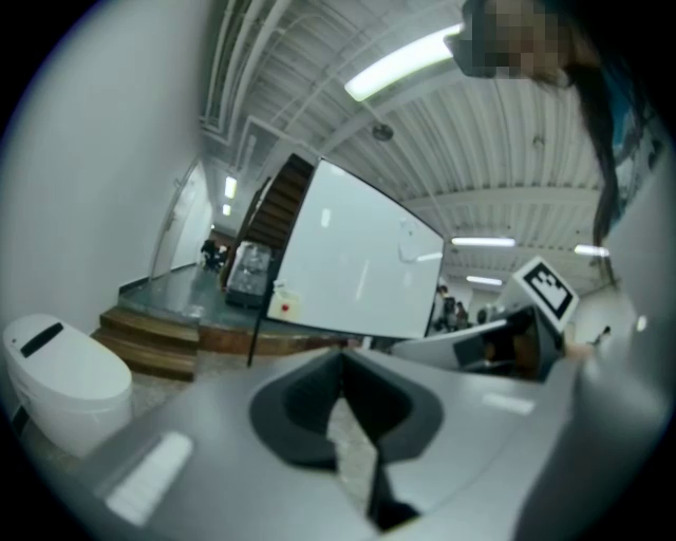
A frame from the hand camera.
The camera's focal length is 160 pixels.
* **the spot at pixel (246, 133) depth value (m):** 1.60
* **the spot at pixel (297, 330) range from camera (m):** 2.23
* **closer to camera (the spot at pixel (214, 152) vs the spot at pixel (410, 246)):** spot at pixel (410, 246)
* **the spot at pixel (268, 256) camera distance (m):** 2.79
